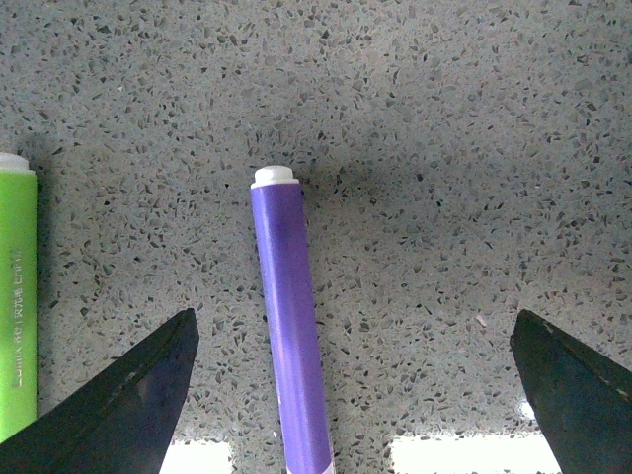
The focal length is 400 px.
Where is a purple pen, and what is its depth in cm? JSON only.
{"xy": [275, 192], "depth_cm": 12.1}
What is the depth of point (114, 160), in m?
0.134
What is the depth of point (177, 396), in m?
0.088
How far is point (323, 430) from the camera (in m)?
0.130
